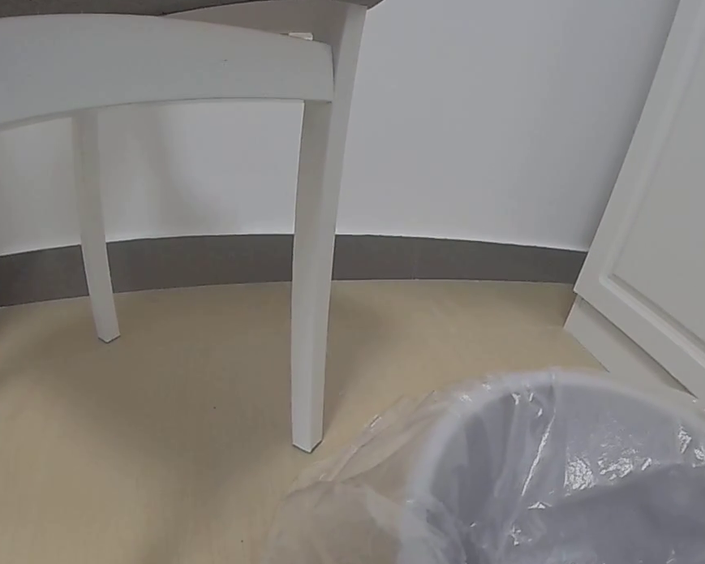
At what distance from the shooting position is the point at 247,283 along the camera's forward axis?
2.625 feet

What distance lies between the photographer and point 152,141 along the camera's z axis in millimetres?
661

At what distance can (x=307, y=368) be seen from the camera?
0.403m

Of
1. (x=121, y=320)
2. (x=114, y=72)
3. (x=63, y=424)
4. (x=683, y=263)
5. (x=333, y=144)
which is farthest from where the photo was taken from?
(x=121, y=320)

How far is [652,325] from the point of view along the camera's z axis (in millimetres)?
558

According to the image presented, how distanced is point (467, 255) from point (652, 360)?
44.2 centimetres

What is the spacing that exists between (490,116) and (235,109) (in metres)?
0.441

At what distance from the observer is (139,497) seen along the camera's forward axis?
377 millimetres

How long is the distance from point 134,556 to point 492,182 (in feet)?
2.729

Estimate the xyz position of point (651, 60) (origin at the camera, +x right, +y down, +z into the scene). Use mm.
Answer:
(595, -521, 745)

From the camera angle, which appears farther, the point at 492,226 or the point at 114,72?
the point at 492,226

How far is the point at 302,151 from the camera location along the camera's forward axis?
328mm

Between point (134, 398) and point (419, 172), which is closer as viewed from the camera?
point (134, 398)

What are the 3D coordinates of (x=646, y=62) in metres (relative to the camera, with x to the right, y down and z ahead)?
(0.584, -0.514, 0.747)

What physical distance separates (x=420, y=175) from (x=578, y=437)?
0.657m

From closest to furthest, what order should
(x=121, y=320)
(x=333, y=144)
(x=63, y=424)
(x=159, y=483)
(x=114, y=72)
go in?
(x=114, y=72) < (x=333, y=144) < (x=159, y=483) < (x=63, y=424) < (x=121, y=320)

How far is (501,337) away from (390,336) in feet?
0.687

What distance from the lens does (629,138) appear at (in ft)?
2.746

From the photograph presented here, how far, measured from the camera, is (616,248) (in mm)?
646

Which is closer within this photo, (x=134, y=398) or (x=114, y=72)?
(x=114, y=72)

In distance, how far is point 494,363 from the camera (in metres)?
0.648

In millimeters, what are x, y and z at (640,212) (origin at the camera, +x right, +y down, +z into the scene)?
(459, -140, 602)

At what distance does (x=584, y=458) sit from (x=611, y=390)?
0.142 ft
